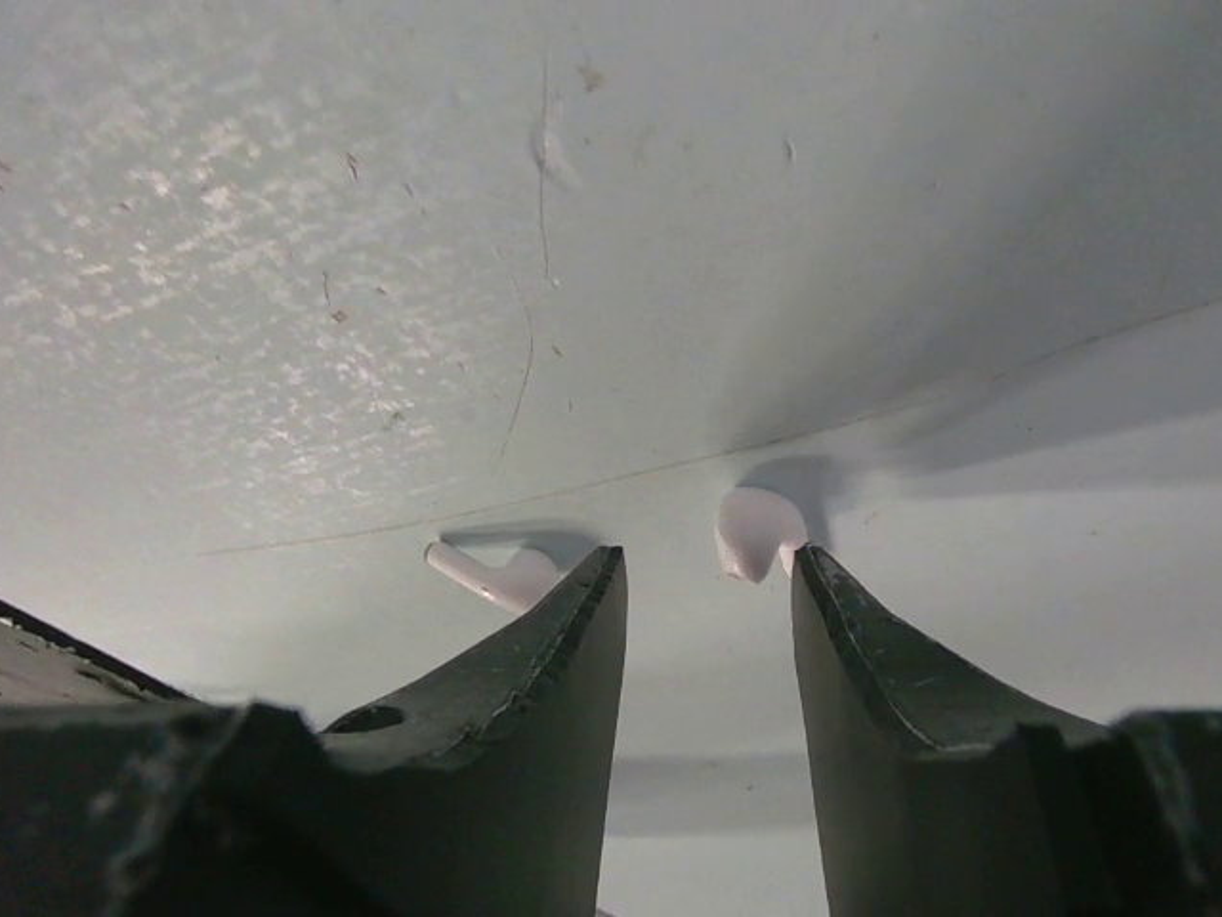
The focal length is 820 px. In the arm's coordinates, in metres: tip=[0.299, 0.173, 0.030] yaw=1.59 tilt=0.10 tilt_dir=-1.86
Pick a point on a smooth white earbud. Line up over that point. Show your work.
Smooth white earbud: at (757, 516)
Going straight down, the gripper lands at: (717, 482)
Gap right in the image ~ 0.008 m
Gap up in the image ~ -0.003 m
Image right, in the arm's axes = (cos(yaw), sin(yaw)) = (cos(1.59), sin(1.59)) = (-0.019, 1.000)
Image up, in the arm's axes = (-sin(yaw), cos(yaw)) = (-1.000, -0.019)
Move = gap right * image right + gap up * image up = 0.008 * (-0.019, 1.000) + (-0.003) * (-1.000, -0.019) = (0.003, 0.008) m
Target = tip + move = (0.299, 0.173) + (0.003, 0.008) = (0.302, 0.181) m
Distance to move = sqrt(0.003**2 + 0.008**2) = 0.009 m
Lined up before moving (within 0.02 m)? 0.009 < 0.02, so yes
